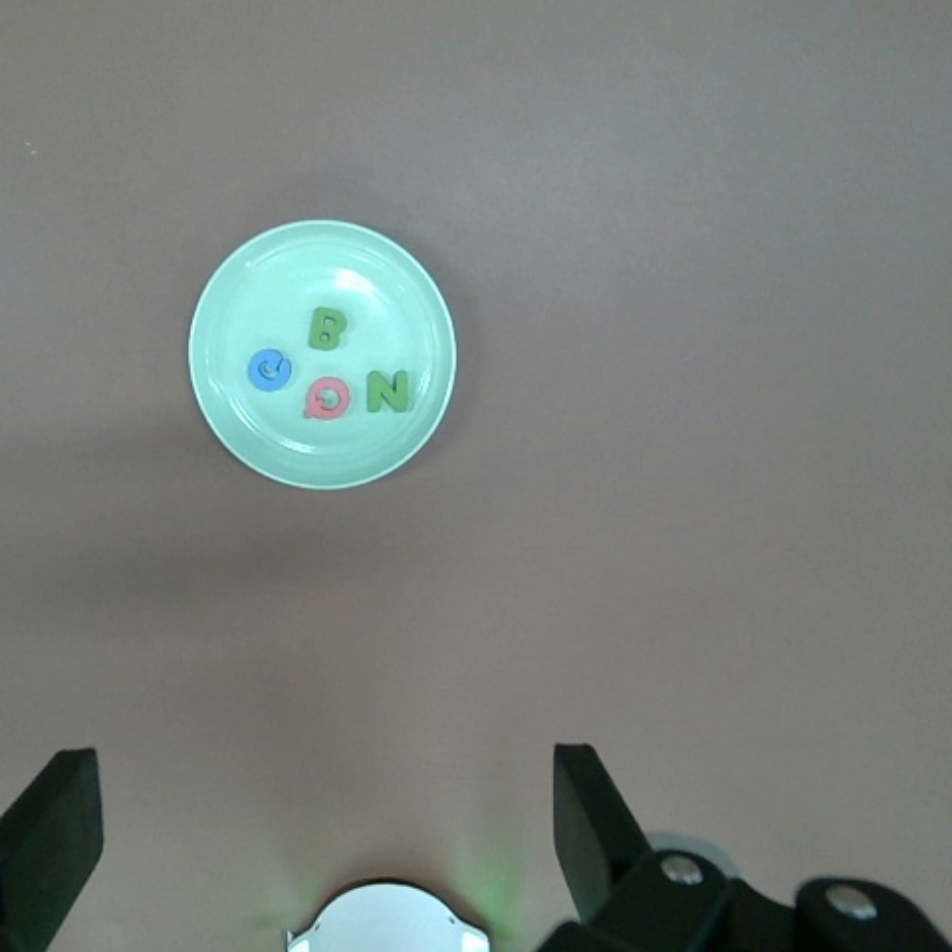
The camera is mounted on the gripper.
the pale green plate at pixel (235, 427) measured width (mm) = 198
the blue letter at pixel (268, 367) depth from viewpoint (mm) = 589
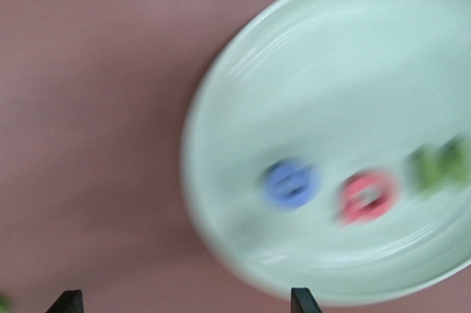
the blue letter at pixel (290, 183) measured width (mm) = 34
the red-pink letter at pixel (366, 197) depth from viewpoint (mm) = 223
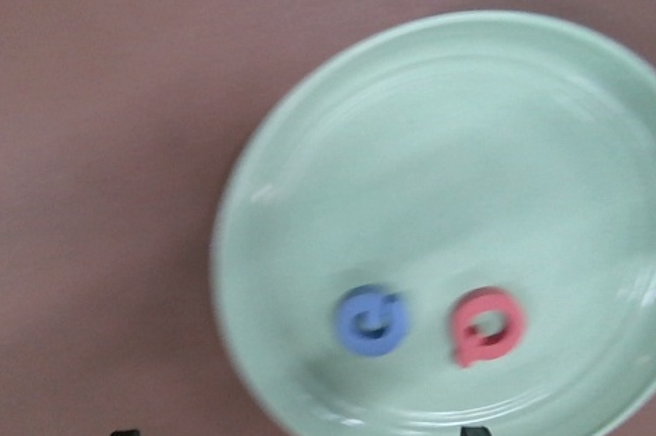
the blue letter at pixel (371, 320) depth from viewpoint (mm) = 233
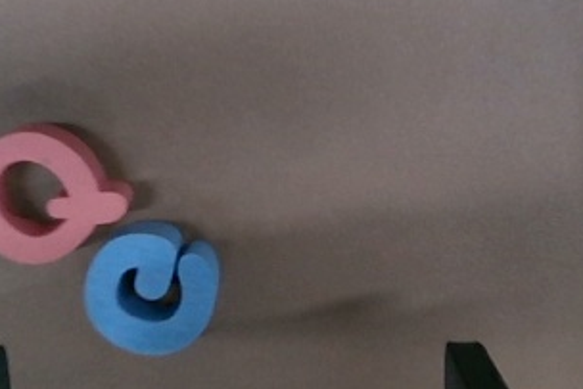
the blue letter at pixel (152, 288) depth from viewpoint (mm) = 178
